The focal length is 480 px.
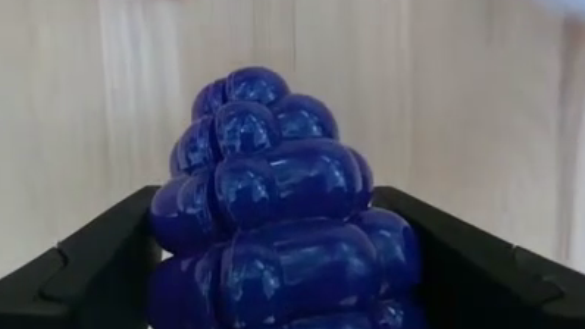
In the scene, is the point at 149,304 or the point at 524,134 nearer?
the point at 149,304

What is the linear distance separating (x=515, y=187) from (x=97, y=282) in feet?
0.45

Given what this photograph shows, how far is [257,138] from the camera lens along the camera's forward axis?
0.09 metres

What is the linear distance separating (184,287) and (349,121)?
0.09 m

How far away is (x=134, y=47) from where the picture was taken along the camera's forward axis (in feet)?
0.45

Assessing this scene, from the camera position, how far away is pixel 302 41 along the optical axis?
14.2cm

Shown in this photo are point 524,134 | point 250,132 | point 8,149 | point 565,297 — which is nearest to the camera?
point 565,297

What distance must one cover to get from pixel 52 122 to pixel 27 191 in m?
0.02

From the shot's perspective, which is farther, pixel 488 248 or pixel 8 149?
pixel 8 149

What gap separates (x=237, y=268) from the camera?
74 millimetres

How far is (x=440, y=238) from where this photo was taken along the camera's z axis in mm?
83

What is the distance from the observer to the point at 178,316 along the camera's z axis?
0.08 meters

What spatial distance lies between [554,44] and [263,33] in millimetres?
89

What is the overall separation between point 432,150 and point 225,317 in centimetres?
10.1

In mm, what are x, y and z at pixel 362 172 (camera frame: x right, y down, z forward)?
(12, 1, 86)

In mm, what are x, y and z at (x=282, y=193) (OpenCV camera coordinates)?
(-2, 5, 81)

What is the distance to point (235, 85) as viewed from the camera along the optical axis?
98mm

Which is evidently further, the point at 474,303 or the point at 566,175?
the point at 566,175

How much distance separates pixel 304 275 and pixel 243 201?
15 millimetres

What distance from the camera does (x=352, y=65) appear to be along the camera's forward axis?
146mm

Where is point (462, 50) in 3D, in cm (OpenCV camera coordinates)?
(5.1, -3.5, 14.9)

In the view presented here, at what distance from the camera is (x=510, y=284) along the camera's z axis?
0.224 feet

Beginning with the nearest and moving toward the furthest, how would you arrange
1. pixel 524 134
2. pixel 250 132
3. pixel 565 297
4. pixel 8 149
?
pixel 565 297 → pixel 250 132 → pixel 8 149 → pixel 524 134
